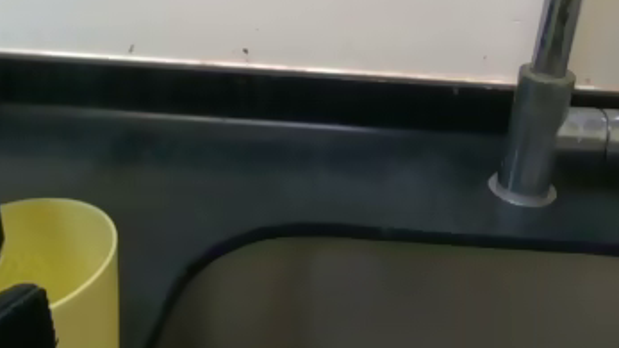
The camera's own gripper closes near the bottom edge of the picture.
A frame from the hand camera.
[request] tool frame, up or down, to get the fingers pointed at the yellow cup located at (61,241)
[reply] Down.
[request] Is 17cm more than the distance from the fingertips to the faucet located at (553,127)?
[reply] No.
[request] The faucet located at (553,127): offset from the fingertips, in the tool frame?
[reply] 14.3cm to the right, 11.2cm down, 27.9cm forward.
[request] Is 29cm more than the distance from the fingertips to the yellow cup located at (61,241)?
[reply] Yes.
